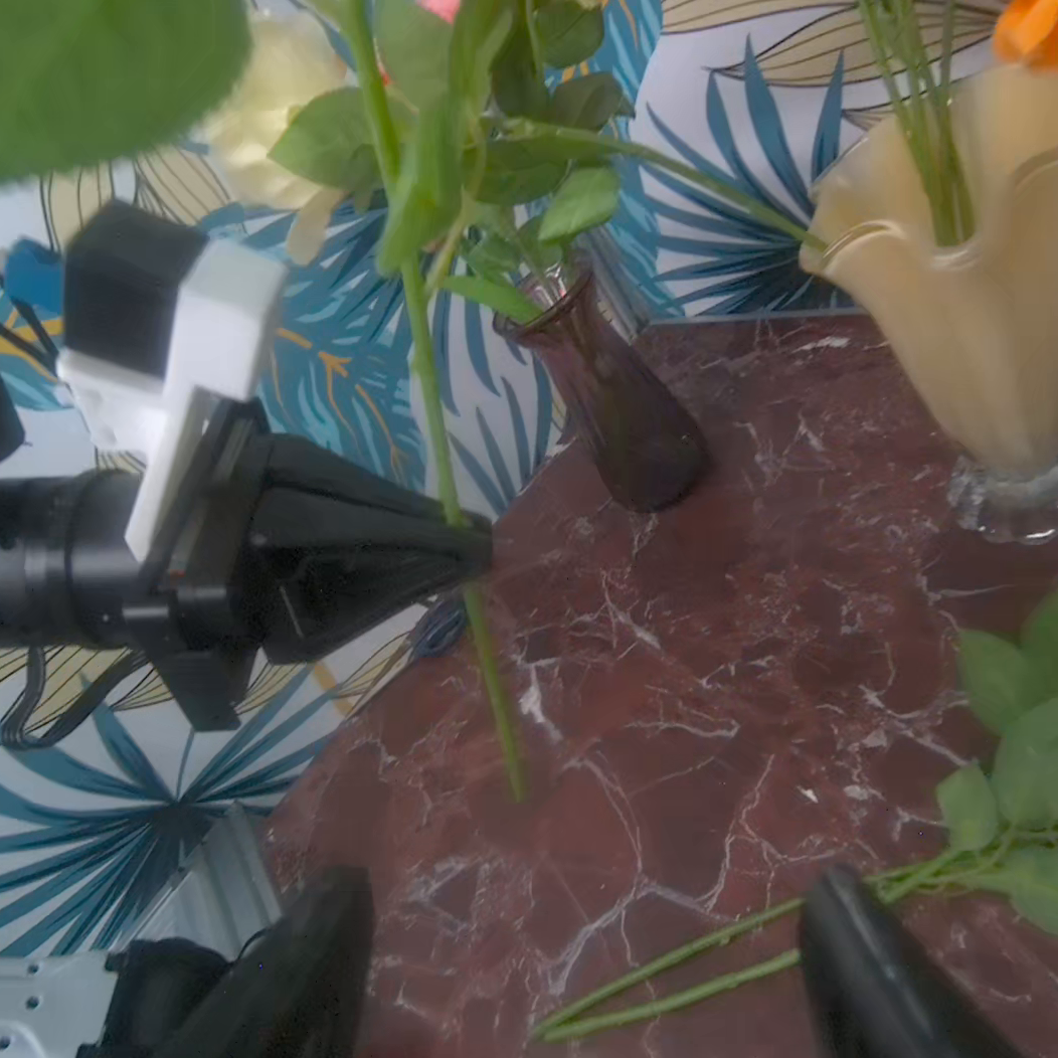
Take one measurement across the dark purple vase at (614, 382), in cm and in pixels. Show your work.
Physical size ≈ 8.0 cm
Edge pixels: (567, 415), (646, 362)
Size in the image = √((646 - 567)² + (415 - 362)²) = 95 px
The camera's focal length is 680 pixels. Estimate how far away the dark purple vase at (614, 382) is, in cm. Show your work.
Depth = focal length × physical size / size in the image = 680 × 8.0 / 95 = 57.3 cm
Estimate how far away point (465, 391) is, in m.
0.819
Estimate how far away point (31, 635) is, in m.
0.226
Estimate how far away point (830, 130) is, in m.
0.582
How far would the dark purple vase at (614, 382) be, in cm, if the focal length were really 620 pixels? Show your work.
Depth = focal length × physical size / size in the image = 620 × 8.0 / 95 = 52.2 cm
